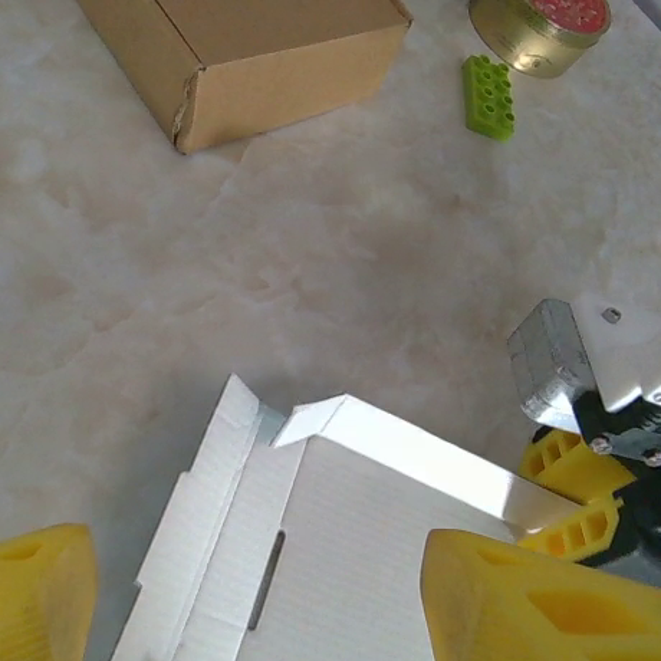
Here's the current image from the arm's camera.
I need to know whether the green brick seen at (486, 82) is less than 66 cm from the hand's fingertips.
Yes.

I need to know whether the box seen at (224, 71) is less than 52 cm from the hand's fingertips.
Yes.

